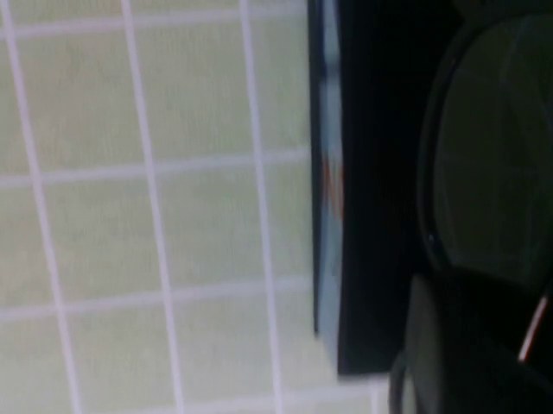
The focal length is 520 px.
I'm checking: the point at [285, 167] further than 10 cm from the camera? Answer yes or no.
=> Yes.
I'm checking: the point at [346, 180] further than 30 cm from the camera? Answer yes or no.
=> No.
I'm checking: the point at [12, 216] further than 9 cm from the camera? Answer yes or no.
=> Yes.
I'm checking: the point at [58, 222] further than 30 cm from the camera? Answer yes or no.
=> No.
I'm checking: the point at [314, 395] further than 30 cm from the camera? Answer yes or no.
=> No.
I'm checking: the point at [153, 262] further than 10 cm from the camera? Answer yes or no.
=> Yes.
